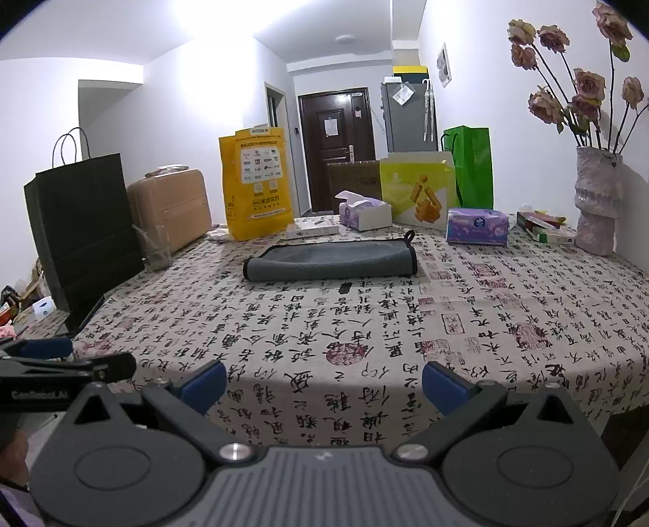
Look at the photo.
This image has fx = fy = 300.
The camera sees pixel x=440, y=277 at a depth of 0.458 m.
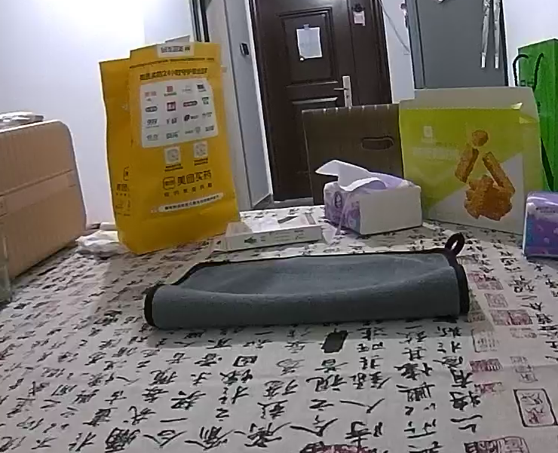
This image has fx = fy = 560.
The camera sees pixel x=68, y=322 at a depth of 0.581 m.
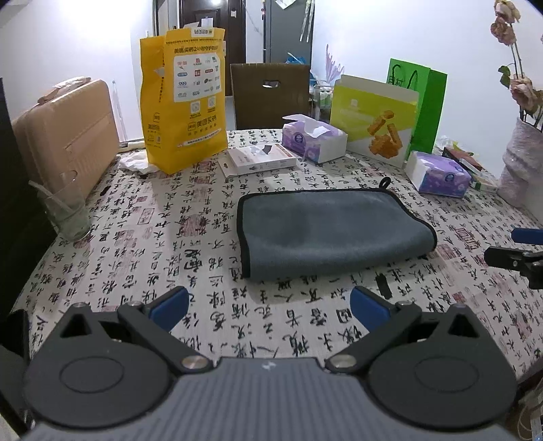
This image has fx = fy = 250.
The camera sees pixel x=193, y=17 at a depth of 3.216 m.
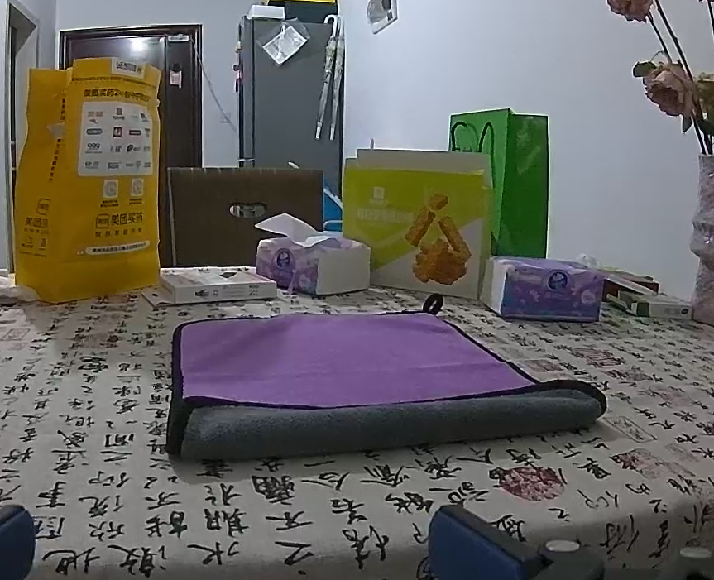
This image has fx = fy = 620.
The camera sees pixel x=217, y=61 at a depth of 4.793 m.
